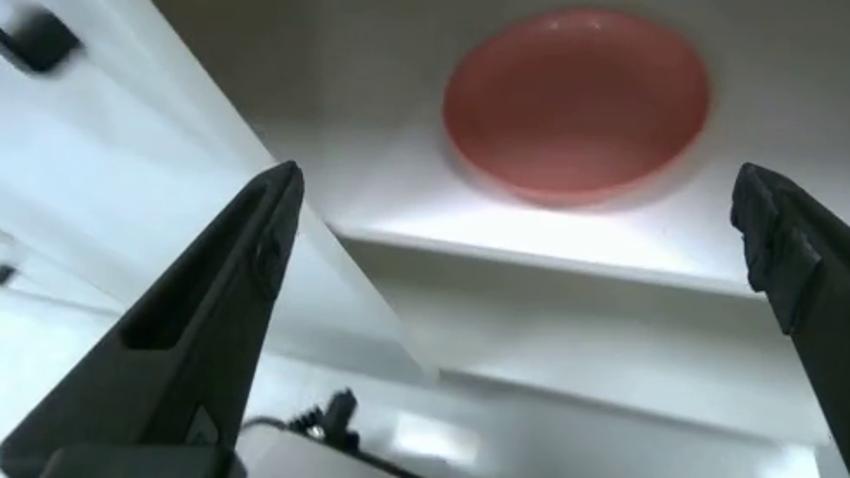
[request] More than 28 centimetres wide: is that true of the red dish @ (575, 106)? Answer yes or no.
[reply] No
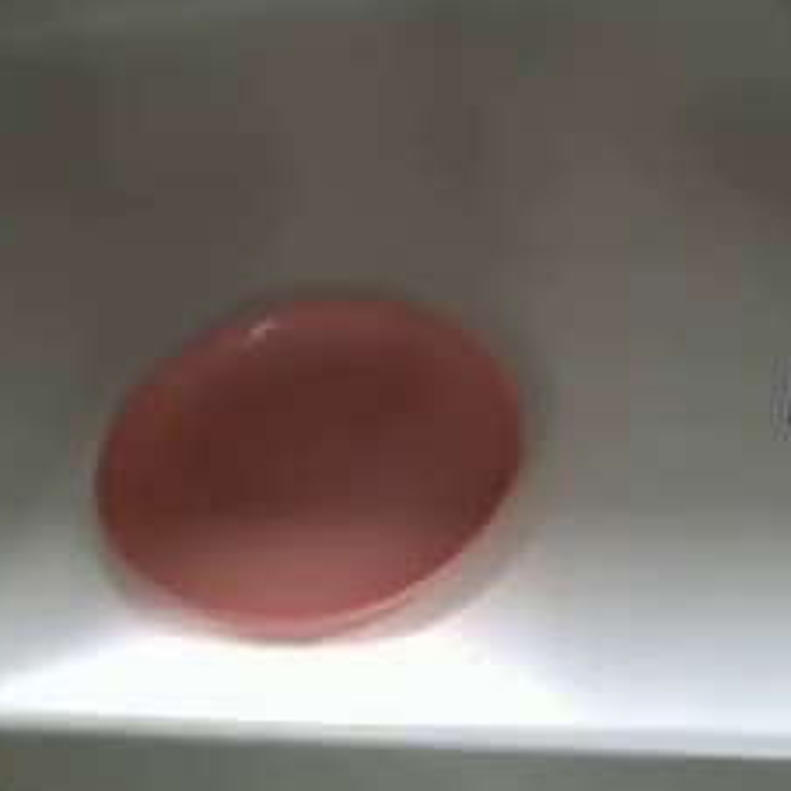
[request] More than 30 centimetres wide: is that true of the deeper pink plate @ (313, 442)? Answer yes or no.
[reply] No
